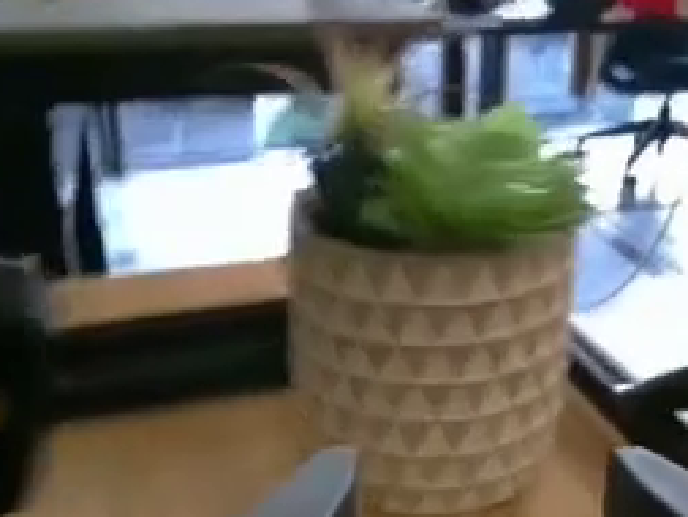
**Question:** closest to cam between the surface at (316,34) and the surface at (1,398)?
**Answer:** the surface at (1,398)

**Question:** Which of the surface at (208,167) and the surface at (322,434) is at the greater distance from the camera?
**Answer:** the surface at (208,167)

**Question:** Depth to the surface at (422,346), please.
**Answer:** roughly 0.347 m

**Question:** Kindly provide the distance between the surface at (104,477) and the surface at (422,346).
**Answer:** roughly 0.172 m

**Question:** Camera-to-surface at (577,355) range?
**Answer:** roughly 0.473 m

